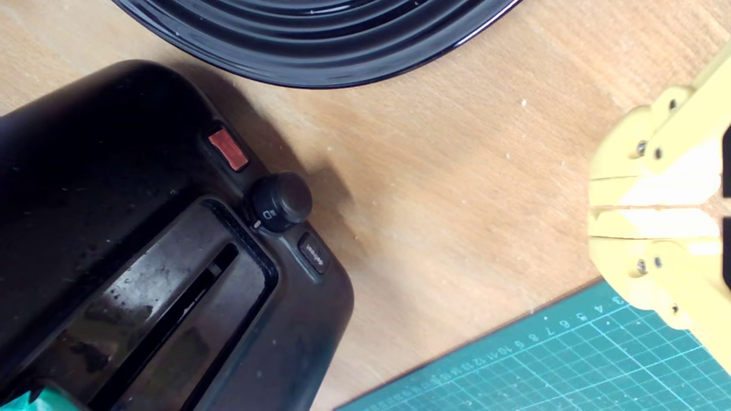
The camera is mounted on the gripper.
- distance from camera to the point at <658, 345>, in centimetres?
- 29.2 cm
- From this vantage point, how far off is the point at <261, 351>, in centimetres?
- 23.5 cm
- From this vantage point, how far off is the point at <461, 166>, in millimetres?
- 274 mm
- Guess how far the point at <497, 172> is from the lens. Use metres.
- 0.267 m
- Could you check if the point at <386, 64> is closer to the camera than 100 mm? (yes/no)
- no
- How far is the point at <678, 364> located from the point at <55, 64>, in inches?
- 21.5 in
